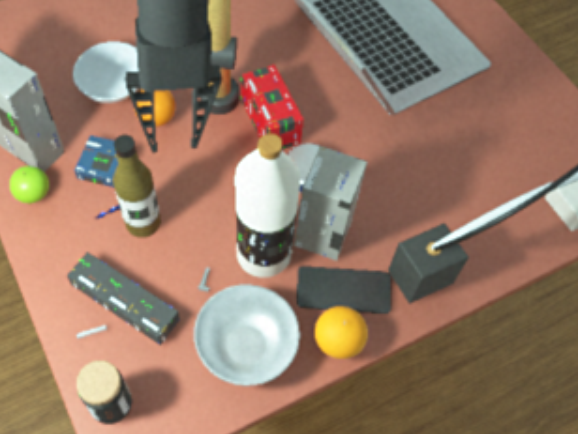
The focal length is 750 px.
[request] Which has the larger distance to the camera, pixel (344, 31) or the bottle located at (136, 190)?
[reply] pixel (344, 31)
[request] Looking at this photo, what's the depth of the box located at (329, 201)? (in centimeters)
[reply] 107.3 centimetres
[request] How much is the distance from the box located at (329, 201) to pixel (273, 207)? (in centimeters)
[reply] 10.7 centimetres
